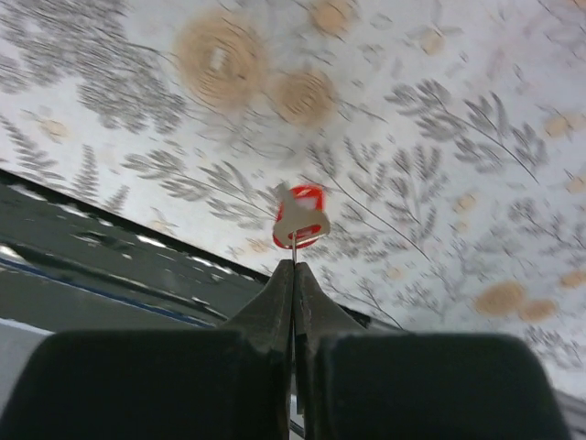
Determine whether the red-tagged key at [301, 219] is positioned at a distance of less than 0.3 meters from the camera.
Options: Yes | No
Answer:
Yes
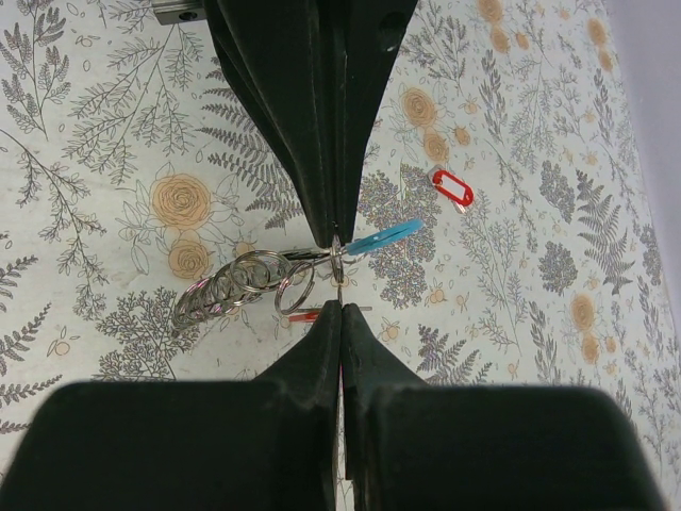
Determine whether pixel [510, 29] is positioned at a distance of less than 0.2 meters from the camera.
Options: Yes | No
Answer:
No
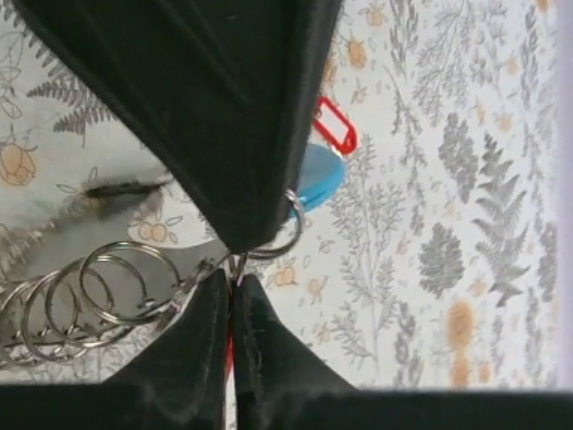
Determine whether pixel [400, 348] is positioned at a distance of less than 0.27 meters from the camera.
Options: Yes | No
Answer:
No
